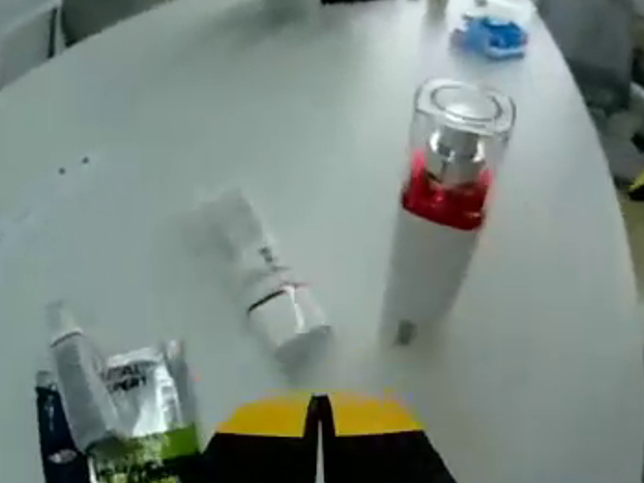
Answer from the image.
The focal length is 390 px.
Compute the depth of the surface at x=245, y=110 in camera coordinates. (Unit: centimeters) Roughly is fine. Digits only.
46

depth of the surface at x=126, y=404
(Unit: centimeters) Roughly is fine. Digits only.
21

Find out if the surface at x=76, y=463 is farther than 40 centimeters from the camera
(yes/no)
No

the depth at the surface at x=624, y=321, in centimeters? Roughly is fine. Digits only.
24

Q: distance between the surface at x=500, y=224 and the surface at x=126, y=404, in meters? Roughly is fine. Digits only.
0.32

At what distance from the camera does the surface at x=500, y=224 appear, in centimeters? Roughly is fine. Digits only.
32

